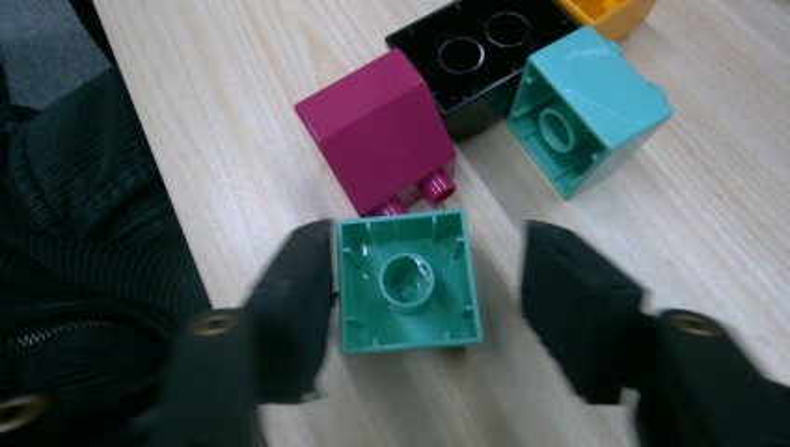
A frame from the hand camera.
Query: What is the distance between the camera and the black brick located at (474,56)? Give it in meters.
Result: Looks like 0.116 meters.
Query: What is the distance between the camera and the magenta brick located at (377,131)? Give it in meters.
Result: Looks like 0.103 meters.
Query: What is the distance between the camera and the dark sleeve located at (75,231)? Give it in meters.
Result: Looks like 0.164 meters.
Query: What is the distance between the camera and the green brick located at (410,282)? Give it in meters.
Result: Looks like 0.104 meters.
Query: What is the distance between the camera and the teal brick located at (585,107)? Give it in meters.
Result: Looks like 0.096 meters.
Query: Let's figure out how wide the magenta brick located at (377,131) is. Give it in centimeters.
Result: 3.0 centimeters or so.
